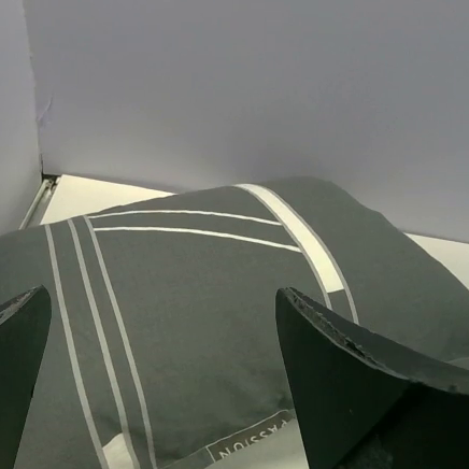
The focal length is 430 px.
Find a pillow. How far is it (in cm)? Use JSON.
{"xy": [162, 380], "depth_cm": 40.9}
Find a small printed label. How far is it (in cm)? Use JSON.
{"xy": [251, 435], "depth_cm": 46.4}
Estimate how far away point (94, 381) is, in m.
0.393
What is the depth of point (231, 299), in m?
0.460
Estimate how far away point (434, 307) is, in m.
0.526
